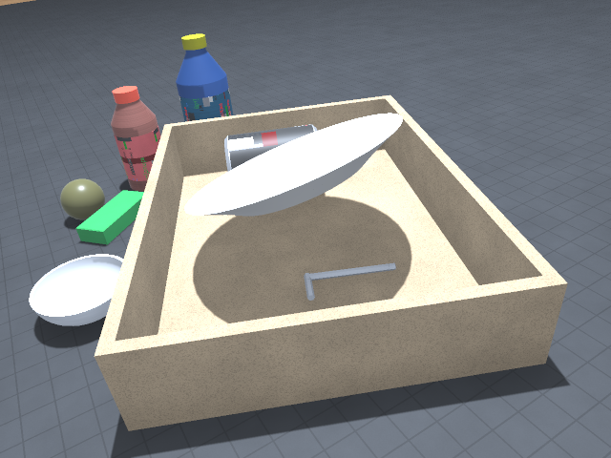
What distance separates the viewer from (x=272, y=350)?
12.20 inches

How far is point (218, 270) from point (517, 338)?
10.70 inches

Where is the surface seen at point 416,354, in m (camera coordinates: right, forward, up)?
(0.075, 0.330, -0.085)

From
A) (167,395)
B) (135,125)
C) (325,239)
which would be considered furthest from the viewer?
(135,125)

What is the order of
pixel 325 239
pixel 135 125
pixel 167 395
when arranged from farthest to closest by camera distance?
pixel 135 125
pixel 325 239
pixel 167 395

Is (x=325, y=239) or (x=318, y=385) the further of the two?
(x=325, y=239)

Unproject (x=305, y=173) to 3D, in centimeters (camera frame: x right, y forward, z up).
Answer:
(0.0, 47.0, 5.4)

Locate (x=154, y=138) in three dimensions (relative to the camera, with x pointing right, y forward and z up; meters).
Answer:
(-0.192, 0.612, 0.115)

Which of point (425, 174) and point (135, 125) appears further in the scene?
point (135, 125)

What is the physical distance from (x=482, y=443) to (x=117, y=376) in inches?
9.19

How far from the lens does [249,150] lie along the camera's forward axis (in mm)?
550

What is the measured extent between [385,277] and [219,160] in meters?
0.312

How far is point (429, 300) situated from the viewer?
0.310 meters

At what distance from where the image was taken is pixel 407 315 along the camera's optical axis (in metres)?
0.309

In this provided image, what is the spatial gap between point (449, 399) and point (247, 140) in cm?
35.2

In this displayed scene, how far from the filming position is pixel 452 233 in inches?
18.53

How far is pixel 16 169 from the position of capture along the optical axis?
734 millimetres

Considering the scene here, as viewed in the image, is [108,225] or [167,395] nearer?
[167,395]

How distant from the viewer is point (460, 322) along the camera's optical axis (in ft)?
1.047

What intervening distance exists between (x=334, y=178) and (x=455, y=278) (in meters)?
0.151

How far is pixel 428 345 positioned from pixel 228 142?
0.336 metres

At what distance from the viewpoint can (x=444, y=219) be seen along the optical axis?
0.486 metres

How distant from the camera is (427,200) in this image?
529 millimetres
